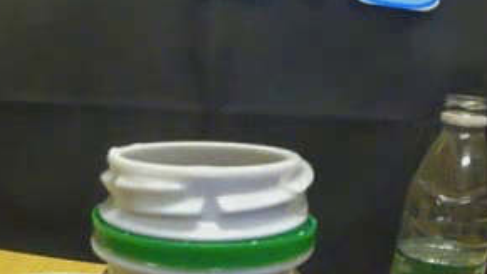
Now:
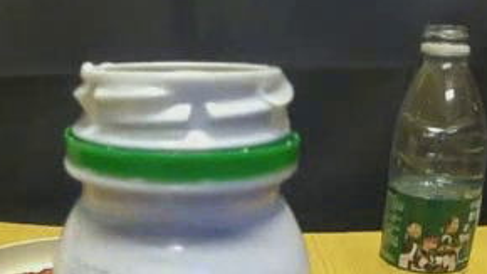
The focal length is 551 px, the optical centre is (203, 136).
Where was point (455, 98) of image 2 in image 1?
[470, 167]
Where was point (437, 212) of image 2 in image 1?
out of view
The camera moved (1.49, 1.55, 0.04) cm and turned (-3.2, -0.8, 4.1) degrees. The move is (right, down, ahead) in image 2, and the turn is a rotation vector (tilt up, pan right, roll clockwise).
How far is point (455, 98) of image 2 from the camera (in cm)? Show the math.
Same point in image 1: (470, 167)
Lens distortion: too large to triangulate
Estimated depth ≈ 29.9 cm
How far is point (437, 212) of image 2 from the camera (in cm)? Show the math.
Same point in image 1: out of view, so can't triangulate
Estimated depth ≈ 29.9 cm
